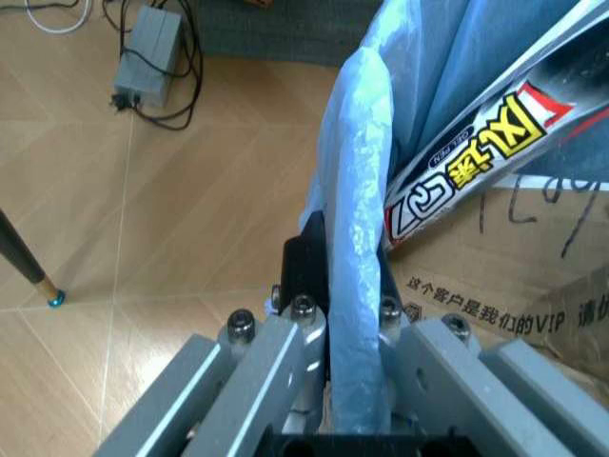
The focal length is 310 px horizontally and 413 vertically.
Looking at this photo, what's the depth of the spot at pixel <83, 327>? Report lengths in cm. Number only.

71.0

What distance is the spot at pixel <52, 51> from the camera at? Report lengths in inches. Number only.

36.5

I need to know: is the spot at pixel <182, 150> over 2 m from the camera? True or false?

False

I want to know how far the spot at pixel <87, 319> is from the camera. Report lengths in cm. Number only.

71.8

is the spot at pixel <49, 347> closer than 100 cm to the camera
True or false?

True

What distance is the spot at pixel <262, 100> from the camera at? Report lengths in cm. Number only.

99.7

